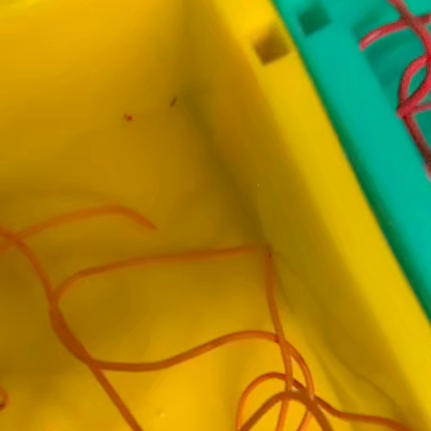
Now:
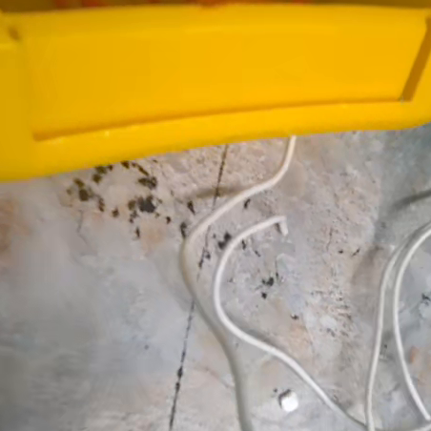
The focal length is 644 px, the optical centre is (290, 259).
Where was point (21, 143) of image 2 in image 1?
out of view
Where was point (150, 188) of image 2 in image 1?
out of view
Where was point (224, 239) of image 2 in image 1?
out of view
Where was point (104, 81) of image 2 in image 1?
out of view
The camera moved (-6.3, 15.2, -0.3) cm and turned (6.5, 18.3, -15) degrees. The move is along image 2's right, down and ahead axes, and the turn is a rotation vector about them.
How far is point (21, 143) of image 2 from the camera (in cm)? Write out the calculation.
In image 1: out of view, so can't triangulate
Depth ≈ 11.0 cm
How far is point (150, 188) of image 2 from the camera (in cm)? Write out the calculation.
In image 1: out of view, so can't triangulate
Depth ≈ 15.9 cm
